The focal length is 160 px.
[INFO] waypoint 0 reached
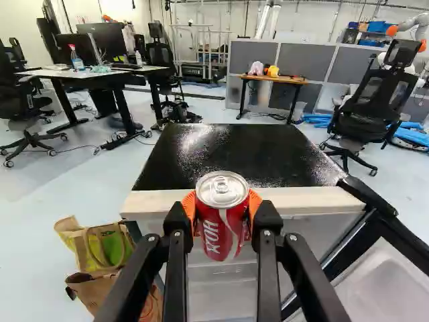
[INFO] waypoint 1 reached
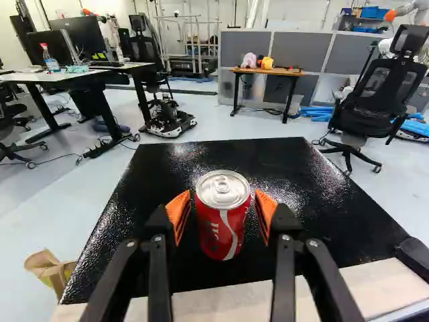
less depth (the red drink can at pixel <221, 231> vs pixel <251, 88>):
the red drink can at pixel <221, 231>
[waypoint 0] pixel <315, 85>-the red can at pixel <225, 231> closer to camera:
the red can at pixel <225, 231>
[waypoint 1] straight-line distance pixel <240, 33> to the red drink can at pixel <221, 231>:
3.08 metres
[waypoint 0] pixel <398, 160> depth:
1.97 metres
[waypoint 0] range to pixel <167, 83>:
2.69 metres
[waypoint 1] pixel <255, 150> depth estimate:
0.41 metres
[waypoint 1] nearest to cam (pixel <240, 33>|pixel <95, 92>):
pixel <95, 92>
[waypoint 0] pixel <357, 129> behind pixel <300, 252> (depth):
1.43 metres
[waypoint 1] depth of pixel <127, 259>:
0.11 metres
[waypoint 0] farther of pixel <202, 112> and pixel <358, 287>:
pixel <202, 112>
